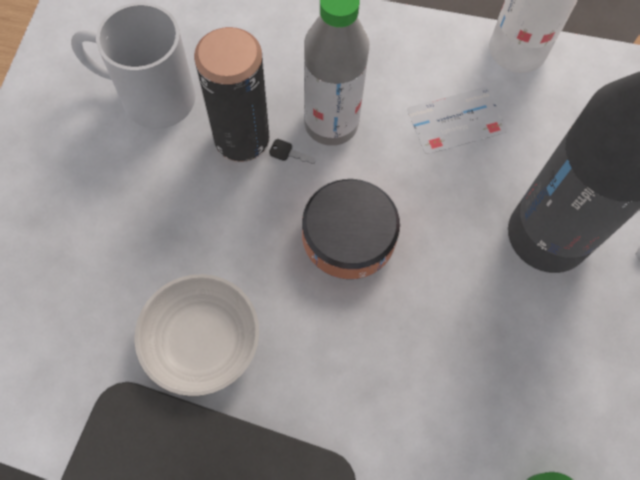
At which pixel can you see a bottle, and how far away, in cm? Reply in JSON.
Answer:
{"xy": [334, 72], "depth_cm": 54.8}

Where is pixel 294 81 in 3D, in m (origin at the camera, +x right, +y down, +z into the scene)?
(-0.025, -0.157, 0.683)

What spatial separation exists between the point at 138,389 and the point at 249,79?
0.863ft

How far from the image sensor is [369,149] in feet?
2.152

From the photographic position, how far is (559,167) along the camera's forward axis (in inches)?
19.69

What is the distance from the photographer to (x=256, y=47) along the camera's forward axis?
53.5cm

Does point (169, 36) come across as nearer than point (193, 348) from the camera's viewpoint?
No

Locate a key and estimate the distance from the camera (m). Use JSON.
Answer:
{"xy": [287, 152], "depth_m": 0.649}

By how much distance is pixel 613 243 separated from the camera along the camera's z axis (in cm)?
62.5

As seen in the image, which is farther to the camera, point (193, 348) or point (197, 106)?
point (197, 106)

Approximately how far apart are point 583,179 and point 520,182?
0.171m

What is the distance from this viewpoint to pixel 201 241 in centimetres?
61.7

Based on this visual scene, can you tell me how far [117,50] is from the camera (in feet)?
2.057

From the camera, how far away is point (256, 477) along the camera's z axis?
53.5cm

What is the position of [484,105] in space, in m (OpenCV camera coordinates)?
(0.161, -0.132, 0.676)

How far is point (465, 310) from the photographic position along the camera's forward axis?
599 millimetres

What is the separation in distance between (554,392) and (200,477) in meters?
0.296

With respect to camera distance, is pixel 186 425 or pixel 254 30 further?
pixel 254 30
